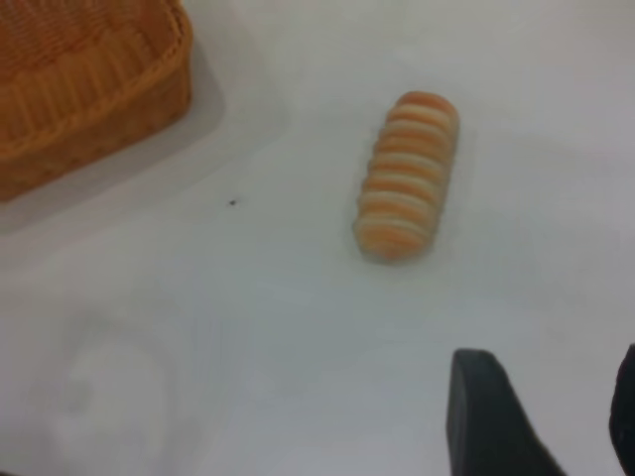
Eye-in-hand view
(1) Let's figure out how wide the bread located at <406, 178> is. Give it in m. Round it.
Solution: Approx. 0.06 meters
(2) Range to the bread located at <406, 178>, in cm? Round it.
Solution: Approx. 45 centimeters
